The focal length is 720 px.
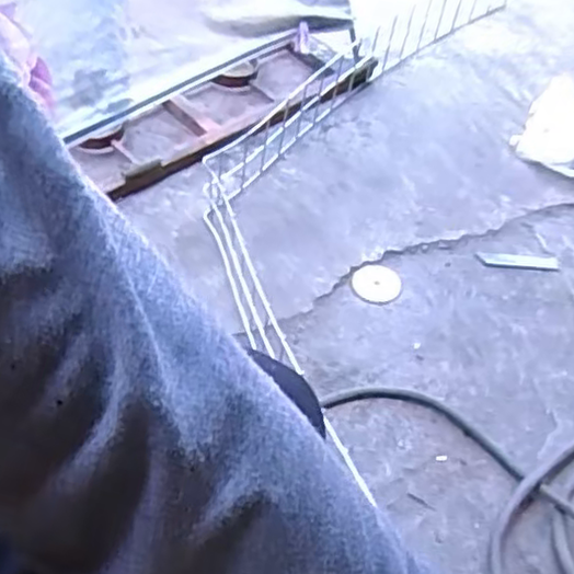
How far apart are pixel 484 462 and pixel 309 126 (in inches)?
27.14

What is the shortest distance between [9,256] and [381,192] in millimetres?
1141

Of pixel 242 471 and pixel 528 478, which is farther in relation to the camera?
pixel 528 478

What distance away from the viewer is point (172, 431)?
153 millimetres

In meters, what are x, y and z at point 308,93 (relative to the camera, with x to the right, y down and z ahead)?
(0.032, -0.331, 1.326)

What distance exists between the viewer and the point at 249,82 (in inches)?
55.30

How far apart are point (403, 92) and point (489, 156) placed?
214 mm

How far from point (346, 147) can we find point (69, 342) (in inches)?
47.96

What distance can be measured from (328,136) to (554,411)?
2.060ft

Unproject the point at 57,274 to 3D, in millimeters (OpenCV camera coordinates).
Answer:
(-49, -3, 151)

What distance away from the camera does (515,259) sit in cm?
118.6

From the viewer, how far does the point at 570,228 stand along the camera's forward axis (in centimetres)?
124.5

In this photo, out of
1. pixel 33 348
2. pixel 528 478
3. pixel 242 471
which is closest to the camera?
pixel 33 348

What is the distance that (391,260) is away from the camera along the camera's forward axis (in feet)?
3.801

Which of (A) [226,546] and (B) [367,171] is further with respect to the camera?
(B) [367,171]

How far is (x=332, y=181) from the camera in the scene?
125.5 centimetres

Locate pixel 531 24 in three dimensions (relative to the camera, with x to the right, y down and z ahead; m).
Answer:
(0.491, -0.524, 1.621)

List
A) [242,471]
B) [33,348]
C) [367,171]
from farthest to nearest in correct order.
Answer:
[367,171]
[242,471]
[33,348]

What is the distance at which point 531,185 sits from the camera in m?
1.309

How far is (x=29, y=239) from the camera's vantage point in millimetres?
148

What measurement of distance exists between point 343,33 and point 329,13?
0.042 metres

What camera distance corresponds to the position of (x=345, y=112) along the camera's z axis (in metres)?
1.391
